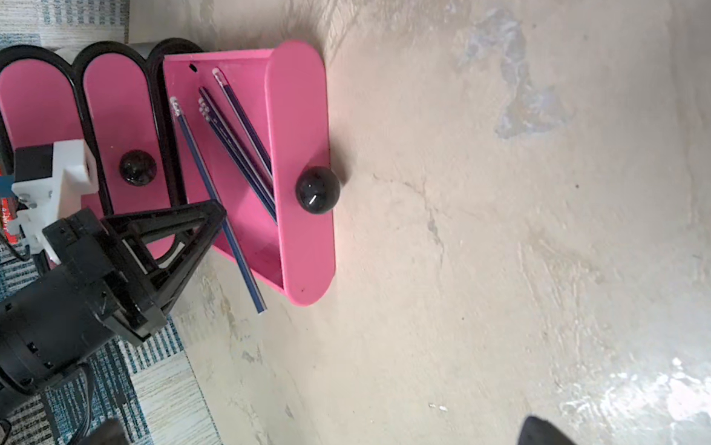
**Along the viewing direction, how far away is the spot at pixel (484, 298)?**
234 mm

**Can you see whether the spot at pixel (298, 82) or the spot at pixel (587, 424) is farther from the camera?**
The spot at pixel (298, 82)

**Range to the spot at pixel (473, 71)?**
203 mm

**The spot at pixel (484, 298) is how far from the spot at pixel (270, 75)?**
173 mm

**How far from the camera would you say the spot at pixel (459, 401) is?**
270 mm

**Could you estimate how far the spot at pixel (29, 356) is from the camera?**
225 mm

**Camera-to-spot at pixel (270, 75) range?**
242 mm

